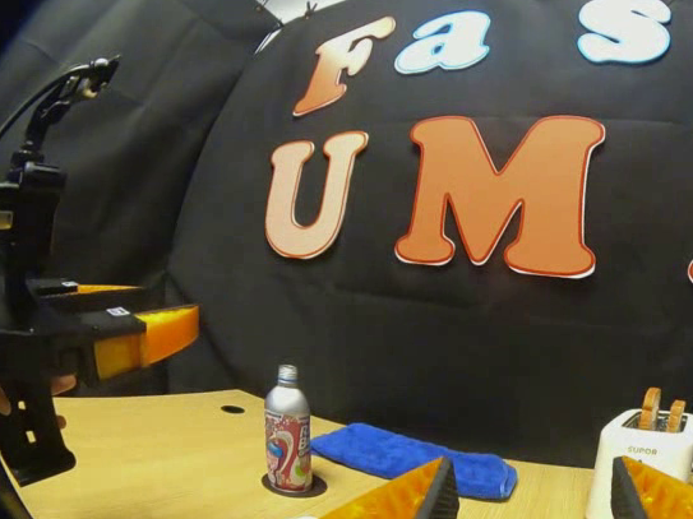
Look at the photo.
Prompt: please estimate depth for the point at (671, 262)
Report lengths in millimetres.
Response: 471 millimetres

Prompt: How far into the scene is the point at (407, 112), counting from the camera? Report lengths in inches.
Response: 34.4 inches

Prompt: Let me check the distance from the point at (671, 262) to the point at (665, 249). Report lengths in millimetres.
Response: 26 millimetres

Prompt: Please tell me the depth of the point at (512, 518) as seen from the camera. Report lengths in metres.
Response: 0.432 metres

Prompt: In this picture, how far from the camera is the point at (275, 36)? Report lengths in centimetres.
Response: 145.0 centimetres

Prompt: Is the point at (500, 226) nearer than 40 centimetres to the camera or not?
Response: no

